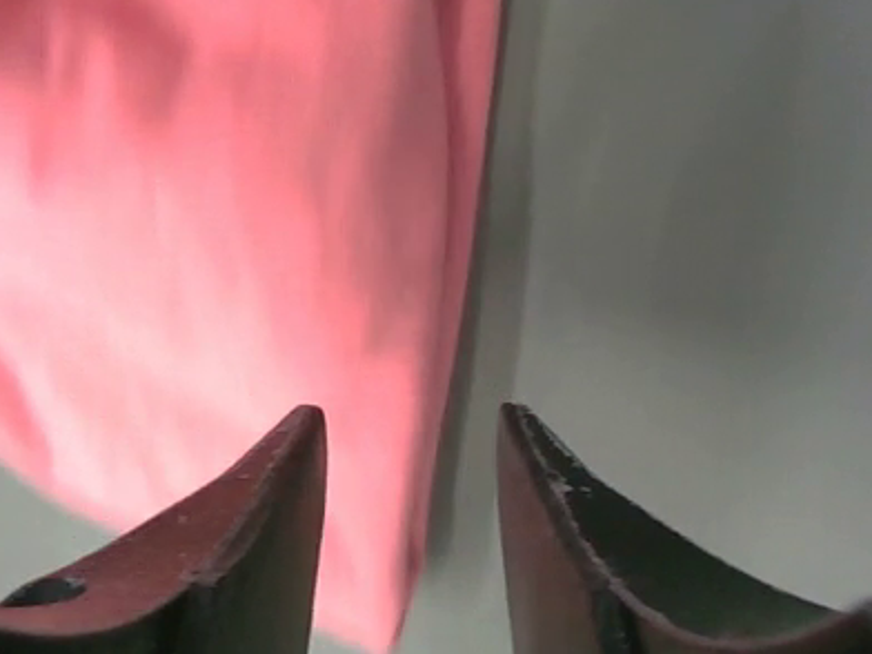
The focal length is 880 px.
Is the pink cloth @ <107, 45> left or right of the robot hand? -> Left.
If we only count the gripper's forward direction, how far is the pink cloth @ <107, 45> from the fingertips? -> Still 60 mm.
